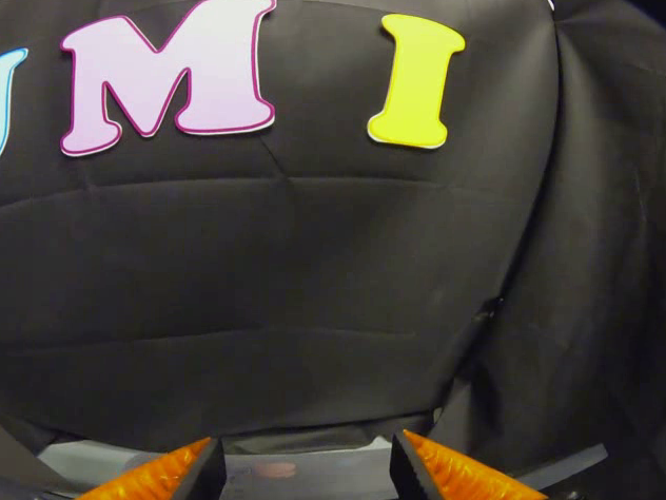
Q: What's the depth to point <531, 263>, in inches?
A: Approximately 26 inches
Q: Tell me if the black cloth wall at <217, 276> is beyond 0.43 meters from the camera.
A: Yes
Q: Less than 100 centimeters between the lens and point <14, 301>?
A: Yes
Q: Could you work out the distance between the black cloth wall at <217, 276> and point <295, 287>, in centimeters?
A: Approximately 14 centimeters
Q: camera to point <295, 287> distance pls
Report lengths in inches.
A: Approximately 25 inches
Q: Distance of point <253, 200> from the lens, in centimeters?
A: Approximately 55 centimeters
